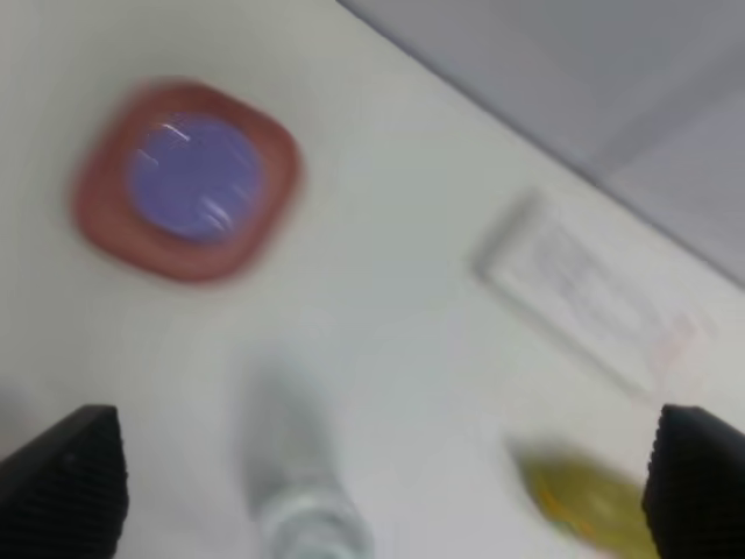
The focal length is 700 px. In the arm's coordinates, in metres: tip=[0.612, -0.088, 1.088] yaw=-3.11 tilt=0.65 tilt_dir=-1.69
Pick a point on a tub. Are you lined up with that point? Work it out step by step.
Tub: at (196, 178)
Spot straight below the gripper: (317, 466)
Gap right in the image ≈ -0.081 m
Gap up in the image ≈ 0.181 m
Image right, in the arm's axes = (cos(yaw), sin(yaw)) = (cos(-3.11), sin(-3.11)) = (-1.000, -0.032)
Image up, in the arm's axes = (-sin(yaw), cos(yaw)) = (0.032, -1.000)
Move = gap right * image right + gap up * image up = -0.081 * (-1.000, -0.032) + 0.181 * (0.032, -1.000) = (0.087, -0.178) m
New position = tip + move = (0.612, -0.088) + (0.087, -0.178) = (0.699, -0.266) m
Distance to move = sqrt(0.087^2 + (-0.178)^2) = 0.198 m
Lined up (within 0.02 m)? 0.198 >= 0.02, so no
